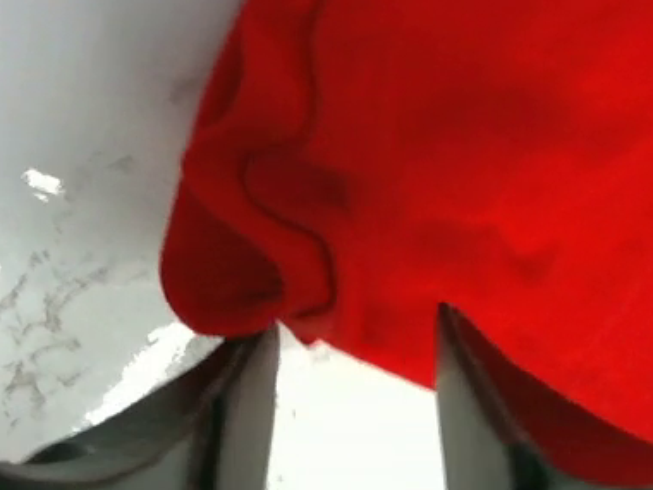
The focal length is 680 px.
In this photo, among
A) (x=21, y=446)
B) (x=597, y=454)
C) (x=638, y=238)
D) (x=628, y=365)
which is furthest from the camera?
(x=628, y=365)

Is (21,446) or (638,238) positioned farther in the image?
(638,238)

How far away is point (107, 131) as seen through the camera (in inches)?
5.10

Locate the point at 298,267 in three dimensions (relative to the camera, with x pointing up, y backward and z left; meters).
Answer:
(-0.005, -0.144, 0.006)

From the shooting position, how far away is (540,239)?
0.188m

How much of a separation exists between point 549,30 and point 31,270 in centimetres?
12.2

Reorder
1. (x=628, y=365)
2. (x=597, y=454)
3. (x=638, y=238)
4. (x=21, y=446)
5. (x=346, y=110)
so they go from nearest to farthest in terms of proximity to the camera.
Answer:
1. (x=597, y=454)
2. (x=346, y=110)
3. (x=21, y=446)
4. (x=638, y=238)
5. (x=628, y=365)

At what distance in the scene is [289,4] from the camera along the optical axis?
12.0cm

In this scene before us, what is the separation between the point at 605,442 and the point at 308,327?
0.097 m

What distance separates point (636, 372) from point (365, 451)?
4.47 inches

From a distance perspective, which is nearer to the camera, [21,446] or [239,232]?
[239,232]

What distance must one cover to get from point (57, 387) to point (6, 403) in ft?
0.040

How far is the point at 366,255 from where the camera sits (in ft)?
0.532

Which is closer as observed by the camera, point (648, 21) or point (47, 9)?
point (47, 9)

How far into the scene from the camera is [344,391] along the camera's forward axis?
0.218 m

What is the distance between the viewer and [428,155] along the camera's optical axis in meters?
0.152

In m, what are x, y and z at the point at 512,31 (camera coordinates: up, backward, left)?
(0.045, -0.140, -0.039)

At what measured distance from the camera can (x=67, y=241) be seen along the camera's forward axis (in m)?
0.143

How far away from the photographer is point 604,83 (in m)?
0.159

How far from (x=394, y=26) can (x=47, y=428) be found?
0.134 m

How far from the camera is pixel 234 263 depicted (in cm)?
14.3

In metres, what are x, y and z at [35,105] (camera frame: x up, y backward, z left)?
(0.025, -0.121, 0.052)

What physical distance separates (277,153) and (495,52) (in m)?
0.052
